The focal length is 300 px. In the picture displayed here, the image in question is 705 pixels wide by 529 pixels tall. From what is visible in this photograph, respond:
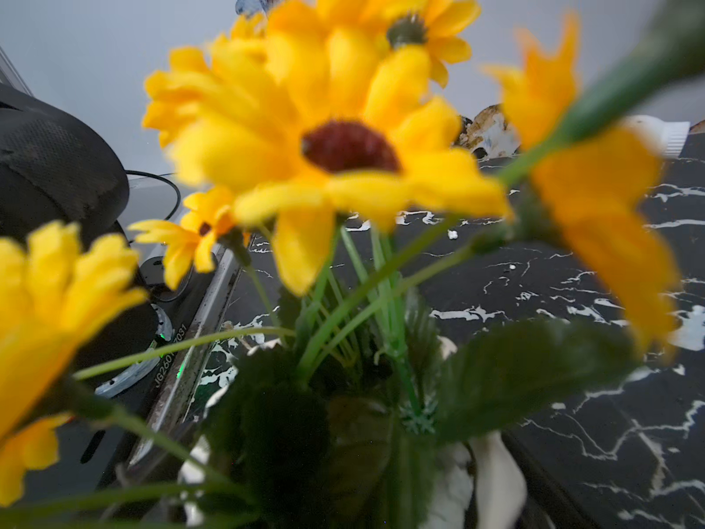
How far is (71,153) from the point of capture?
130mm

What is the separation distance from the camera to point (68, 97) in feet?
1.30

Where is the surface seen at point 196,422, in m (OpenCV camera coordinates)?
(-0.046, 0.043, 0.085)

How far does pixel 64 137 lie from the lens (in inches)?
5.12

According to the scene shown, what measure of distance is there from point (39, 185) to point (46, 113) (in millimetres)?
37

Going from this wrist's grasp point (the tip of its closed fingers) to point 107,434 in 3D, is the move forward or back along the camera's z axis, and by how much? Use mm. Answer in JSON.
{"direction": "forward", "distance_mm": 61}

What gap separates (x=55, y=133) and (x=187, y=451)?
0.14 metres

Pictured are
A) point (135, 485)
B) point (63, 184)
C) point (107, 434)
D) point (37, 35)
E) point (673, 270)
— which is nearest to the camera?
point (135, 485)

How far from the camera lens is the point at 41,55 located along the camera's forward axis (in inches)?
14.33

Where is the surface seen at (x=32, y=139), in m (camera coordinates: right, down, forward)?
(-0.134, -0.049, 0.120)

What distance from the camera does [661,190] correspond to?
26.4cm

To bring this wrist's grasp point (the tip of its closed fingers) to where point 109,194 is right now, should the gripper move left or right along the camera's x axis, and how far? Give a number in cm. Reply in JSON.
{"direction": "left", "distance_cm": 12.0}

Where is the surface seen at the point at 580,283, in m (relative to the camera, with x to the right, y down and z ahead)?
(0.151, 0.012, 0.200)

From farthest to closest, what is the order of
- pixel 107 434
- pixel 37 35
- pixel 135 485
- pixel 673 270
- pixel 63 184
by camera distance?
1. pixel 37 35
2. pixel 673 270
3. pixel 107 434
4. pixel 63 184
5. pixel 135 485

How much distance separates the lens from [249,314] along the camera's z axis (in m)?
0.21

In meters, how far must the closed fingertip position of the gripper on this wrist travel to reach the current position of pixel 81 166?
0.16

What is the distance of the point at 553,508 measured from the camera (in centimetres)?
7.1

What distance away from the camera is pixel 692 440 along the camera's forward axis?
13.2 cm

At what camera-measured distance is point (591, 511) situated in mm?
67

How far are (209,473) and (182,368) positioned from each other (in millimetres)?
137

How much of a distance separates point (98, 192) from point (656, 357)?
29.3 cm

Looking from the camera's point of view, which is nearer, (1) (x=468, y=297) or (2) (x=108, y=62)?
(1) (x=468, y=297)

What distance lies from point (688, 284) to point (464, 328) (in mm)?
145

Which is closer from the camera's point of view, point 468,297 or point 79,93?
point 468,297

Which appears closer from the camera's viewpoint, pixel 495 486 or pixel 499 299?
pixel 495 486

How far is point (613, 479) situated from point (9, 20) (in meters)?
0.66

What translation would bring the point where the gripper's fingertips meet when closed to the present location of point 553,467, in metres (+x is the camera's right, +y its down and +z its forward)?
(0.090, 0.031, 0.036)
